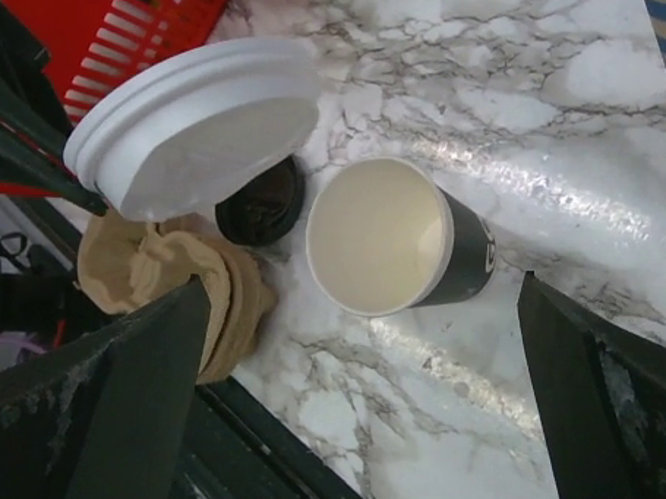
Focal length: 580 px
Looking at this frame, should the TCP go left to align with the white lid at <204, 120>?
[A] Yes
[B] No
[A] Yes

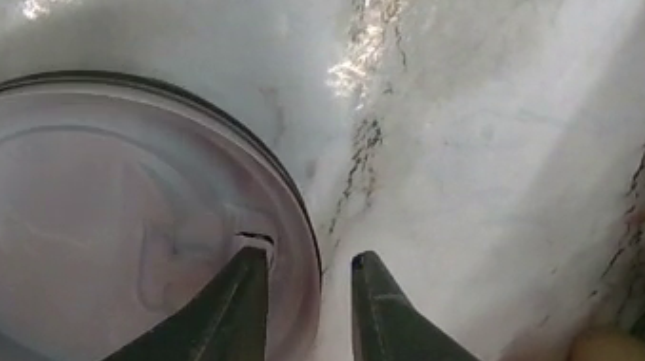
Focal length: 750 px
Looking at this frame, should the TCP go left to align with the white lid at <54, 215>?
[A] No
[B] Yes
[B] Yes

